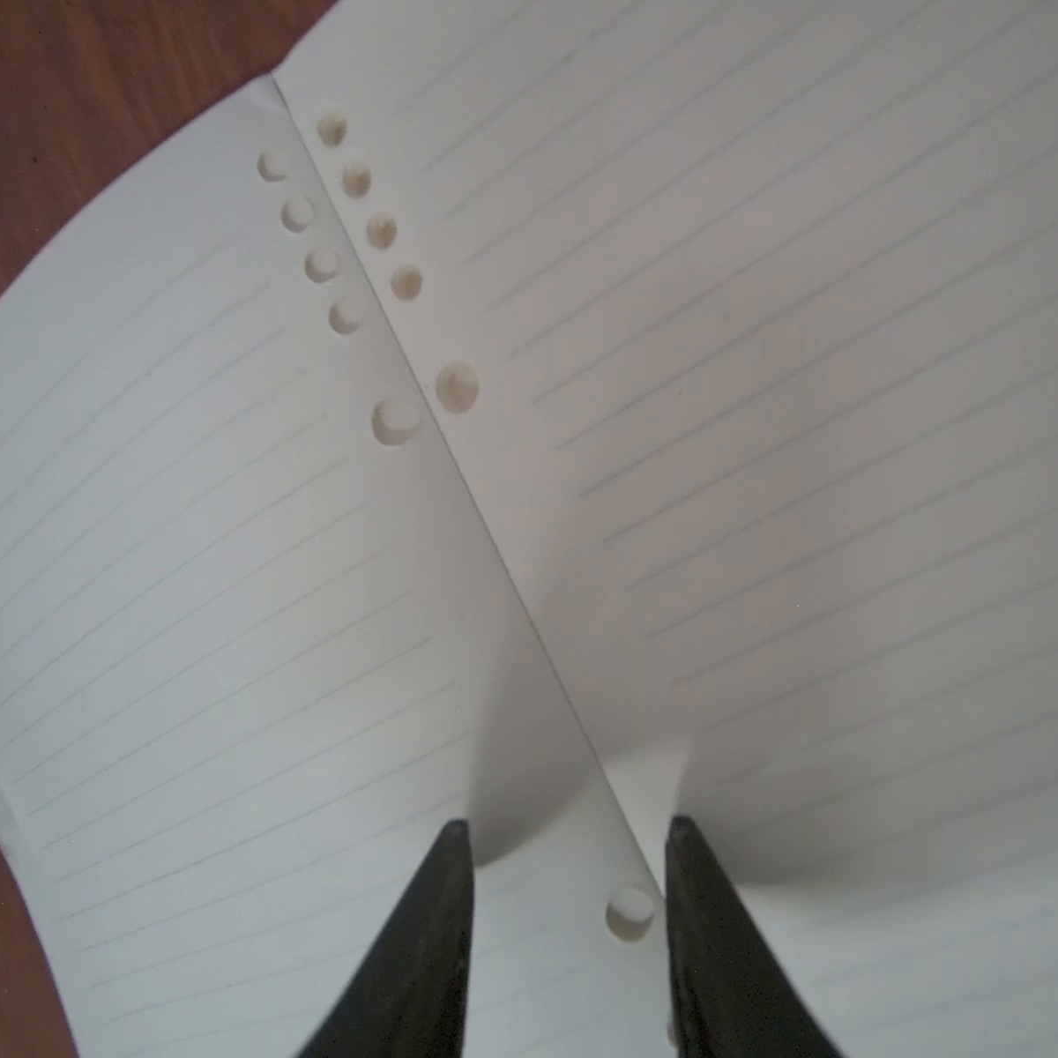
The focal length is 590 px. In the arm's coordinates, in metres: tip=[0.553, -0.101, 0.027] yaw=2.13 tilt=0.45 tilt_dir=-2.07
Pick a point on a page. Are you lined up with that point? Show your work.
Page: at (941, 314)
Where the gripper would land: (603, 812)
Gap right in the image ≈ 0.051 m
Gap up in the image ≈ 0.080 m
Image right, in the arm's axes = (cos(yaw), sin(yaw)) = (cos(2.13), sin(2.13)) = (-0.531, 0.848)
Image up, in the arm's axes = (-sin(yaw), cos(yaw)) = (-0.848, -0.531)
Move = gap right × image right + gap up × image up = 0.051 × (-0.531, 0.848) + 0.080 × (-0.848, -0.531) = (-0.095, 0.001) m
Target = tip + move = (0.553, -0.101) + (-0.095, 0.001) = (0.458, -0.100) m
Length of the move = √((-0.095)² + 0.001²) = 0.095 m
Lined up (within 0.02 m)? 0.095 ≥ 0.02, so no
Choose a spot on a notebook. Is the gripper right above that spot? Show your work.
Notebook: at (771, 416)
Where the gripper would land: (603, 812)
Gap right in the image ≈ 0.027 m
Gap up in the image ≈ 0.067 m
Image right, in the arm's axes = (cos(yaw), sin(yaw)) = (cos(2.13), sin(2.13)) = (-0.531, 0.848)
Image up, in the arm's axes = (-sin(yaw), cos(yaw)) = (-0.848, -0.531)
Move = gap right × image right + gap up × image up = 0.027 × (-0.531, 0.848) + 0.067 × (-0.848, -0.531) = (-0.071, -0.013) m
Target = tip + move = (0.553, -0.101) + (-0.071, -0.013) = (0.482, -0.114) m
Length of the move = √((-0.071)² + (-0.013)²) = 0.072 m
Lined up (within 0.02 m)? 0.072 ≥ 0.02, so no
